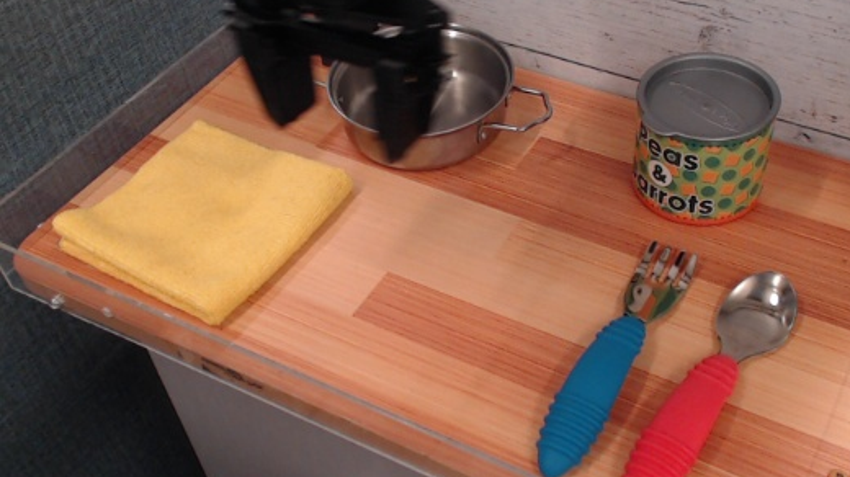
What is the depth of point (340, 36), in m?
0.384
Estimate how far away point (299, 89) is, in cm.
42.3
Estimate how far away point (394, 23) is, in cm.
36.0
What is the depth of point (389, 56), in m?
0.368
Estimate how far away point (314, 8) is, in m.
0.366
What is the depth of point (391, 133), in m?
0.391
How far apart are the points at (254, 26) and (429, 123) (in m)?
0.078
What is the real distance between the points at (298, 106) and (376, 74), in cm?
6.9
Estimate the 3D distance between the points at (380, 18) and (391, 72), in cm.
2.0
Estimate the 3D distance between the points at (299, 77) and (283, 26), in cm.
3.2
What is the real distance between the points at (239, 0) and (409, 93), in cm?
8.5
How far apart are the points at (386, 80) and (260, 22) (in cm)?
6.2
